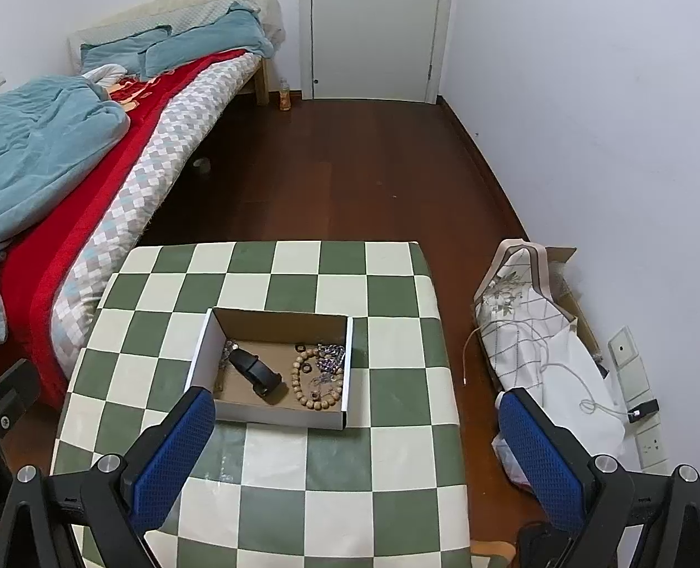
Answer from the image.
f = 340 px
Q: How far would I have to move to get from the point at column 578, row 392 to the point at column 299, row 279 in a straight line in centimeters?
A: 66.5 centimetres
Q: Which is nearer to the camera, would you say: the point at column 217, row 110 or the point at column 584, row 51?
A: the point at column 584, row 51
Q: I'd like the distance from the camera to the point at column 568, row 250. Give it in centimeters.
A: 78.7 centimetres
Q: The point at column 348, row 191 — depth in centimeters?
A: 143.8 centimetres
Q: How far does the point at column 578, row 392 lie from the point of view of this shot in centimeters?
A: 63.3 centimetres
